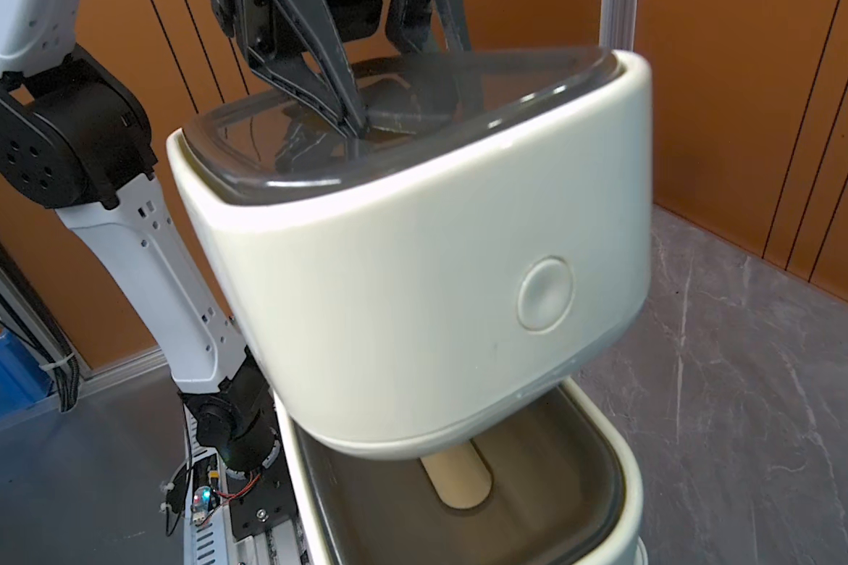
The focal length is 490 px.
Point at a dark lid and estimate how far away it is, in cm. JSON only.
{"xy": [428, 563], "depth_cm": 15.9}
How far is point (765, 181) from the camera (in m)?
0.71
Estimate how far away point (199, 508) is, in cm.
55.1
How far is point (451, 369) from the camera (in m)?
0.10
